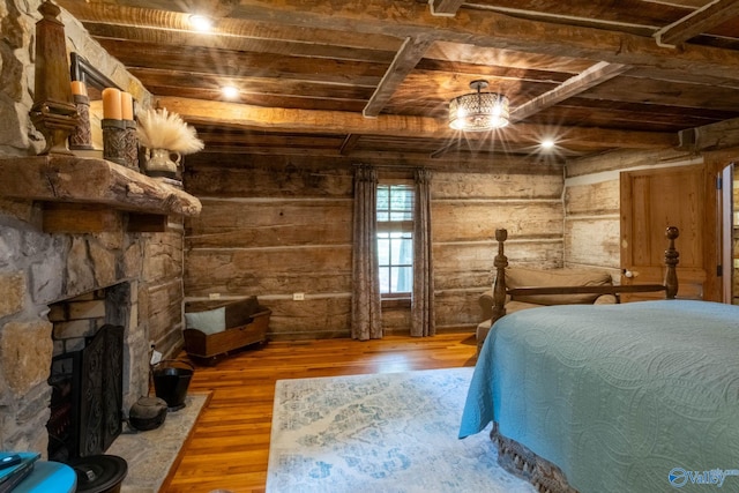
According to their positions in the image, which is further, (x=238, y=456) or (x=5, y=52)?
(x=238, y=456)

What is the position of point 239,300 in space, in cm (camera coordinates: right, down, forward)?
(-145, 60, 446)

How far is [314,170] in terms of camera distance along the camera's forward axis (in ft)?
16.1

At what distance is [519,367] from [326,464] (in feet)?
3.87

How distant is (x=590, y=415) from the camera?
1.46 meters

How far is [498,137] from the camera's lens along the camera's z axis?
370cm

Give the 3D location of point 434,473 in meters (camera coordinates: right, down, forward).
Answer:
(0.34, 1.20, 2.11)

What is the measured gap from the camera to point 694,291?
11.8ft

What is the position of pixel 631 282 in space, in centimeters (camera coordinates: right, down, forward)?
(264, 36, 405)

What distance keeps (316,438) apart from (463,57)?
2.39 meters

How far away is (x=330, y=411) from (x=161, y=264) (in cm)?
213

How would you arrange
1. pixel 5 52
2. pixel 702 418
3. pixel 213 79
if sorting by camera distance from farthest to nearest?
pixel 213 79, pixel 5 52, pixel 702 418

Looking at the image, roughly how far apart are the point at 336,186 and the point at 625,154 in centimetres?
336

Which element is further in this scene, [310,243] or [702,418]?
[310,243]

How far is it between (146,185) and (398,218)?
3.88m

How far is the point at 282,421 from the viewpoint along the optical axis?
2711 millimetres

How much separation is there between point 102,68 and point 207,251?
111 inches

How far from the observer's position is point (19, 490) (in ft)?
3.17

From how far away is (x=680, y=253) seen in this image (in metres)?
3.71

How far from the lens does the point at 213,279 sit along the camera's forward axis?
4703 millimetres

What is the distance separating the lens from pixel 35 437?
1.46 m

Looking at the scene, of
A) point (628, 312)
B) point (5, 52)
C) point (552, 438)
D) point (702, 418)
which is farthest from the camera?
point (628, 312)

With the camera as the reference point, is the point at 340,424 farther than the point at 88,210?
Yes
